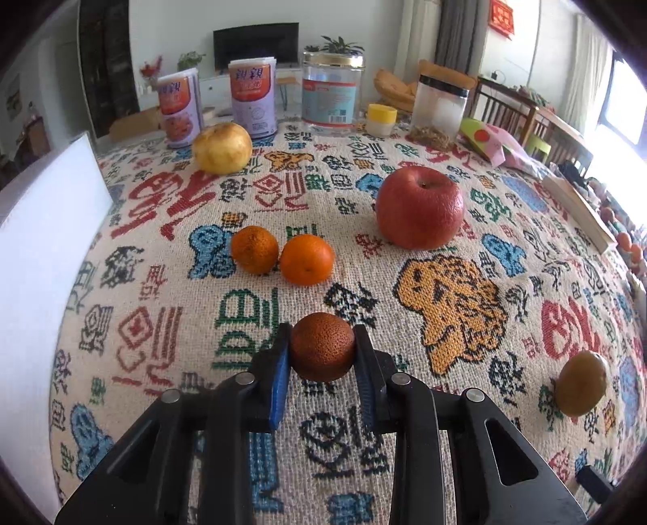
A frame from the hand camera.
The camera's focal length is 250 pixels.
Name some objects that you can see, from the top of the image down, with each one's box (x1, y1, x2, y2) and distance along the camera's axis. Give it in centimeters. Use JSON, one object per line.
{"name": "clear jar black lid", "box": [419, 74, 469, 98], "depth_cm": 26.7}
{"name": "small yellow lid jar", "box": [366, 104, 397, 138], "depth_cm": 31.4}
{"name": "pink plastic bag", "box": [461, 118, 550, 179], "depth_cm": 29.9}
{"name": "red apple", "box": [375, 166, 464, 250], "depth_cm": 14.9}
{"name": "small orange", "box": [230, 225, 279, 275], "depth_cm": 14.3}
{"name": "small orange", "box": [279, 234, 335, 286], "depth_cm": 14.0}

